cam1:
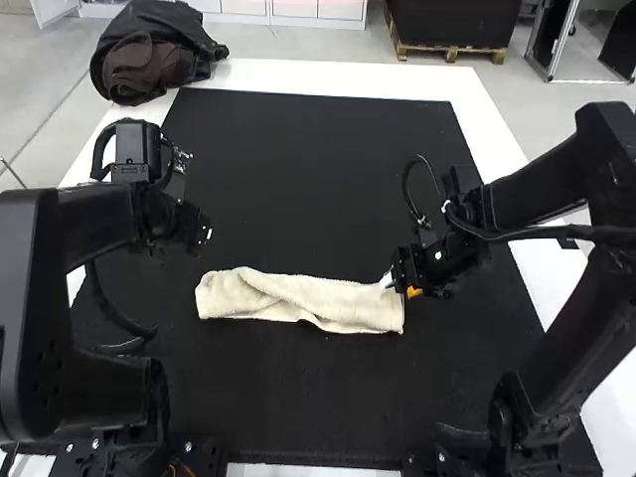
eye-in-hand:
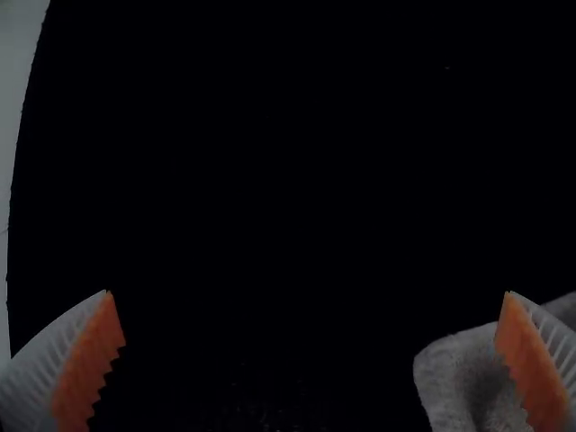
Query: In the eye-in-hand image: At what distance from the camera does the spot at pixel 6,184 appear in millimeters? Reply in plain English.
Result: Measured from the camera, the spot at pixel 6,184 is 332 mm away.
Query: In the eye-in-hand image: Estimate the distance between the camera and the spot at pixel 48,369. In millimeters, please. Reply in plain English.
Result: Along the camera's viewing axis, the spot at pixel 48,369 is 88 mm out.
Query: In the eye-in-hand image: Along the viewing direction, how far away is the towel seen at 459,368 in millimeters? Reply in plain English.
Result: The distance between the lens and the towel seen at 459,368 is 193 mm.
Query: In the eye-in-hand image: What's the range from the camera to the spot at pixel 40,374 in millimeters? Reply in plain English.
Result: The distance between the camera and the spot at pixel 40,374 comes out to 86 mm.
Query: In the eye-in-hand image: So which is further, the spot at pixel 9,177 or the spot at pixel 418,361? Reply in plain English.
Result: Checking the spot at pixel 9,177 against the spot at pixel 418,361, the farther from the camera turns out to be the spot at pixel 9,177.
